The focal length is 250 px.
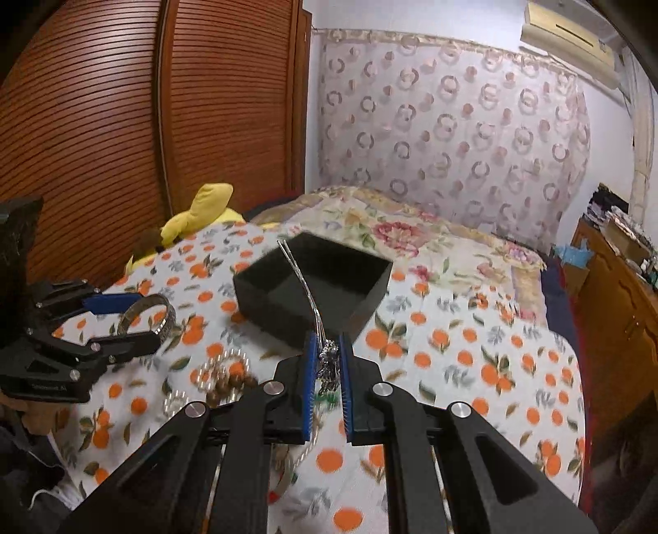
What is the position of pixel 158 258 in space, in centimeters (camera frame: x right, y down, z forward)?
(-29.2, -3.3, 36.9)

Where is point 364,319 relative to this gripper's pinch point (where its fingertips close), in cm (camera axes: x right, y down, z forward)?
(3.7, 0.7, 12.8)

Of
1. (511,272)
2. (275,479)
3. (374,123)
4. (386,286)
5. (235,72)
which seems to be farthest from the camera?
(374,123)

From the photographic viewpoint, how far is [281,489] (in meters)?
0.138

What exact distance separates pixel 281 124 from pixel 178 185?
2.108 feet

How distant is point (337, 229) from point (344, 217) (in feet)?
0.388

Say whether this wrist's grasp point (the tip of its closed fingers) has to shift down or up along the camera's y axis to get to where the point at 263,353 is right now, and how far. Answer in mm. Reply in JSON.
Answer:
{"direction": "down", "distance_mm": 41}

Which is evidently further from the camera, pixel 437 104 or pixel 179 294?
pixel 437 104

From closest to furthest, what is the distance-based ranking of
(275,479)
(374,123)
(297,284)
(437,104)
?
(275,479) → (297,284) → (437,104) → (374,123)

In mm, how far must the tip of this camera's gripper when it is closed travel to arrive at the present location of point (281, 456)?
115

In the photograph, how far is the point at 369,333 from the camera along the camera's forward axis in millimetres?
271

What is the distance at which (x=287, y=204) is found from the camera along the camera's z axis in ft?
3.966

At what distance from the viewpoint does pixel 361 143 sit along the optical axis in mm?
1922

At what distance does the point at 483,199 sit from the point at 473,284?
125.2 cm

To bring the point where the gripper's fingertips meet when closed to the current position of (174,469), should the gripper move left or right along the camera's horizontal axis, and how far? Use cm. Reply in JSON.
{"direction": "left", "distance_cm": 4.0}

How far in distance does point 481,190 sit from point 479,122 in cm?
54.3

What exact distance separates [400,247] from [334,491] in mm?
959

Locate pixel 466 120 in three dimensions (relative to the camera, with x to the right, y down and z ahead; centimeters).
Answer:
(103.4, -117.0, 141.3)

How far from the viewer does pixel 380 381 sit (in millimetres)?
84

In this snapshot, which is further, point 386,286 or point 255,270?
point 386,286

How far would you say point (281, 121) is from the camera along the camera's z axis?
108.9 centimetres

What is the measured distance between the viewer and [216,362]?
0.228 meters

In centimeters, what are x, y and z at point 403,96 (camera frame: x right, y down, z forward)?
(59.0, -141.0, 154.4)

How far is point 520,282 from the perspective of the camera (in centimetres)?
84.2

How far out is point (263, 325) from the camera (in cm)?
26.2

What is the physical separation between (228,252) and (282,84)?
42.75 inches

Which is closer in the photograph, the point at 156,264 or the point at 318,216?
the point at 156,264
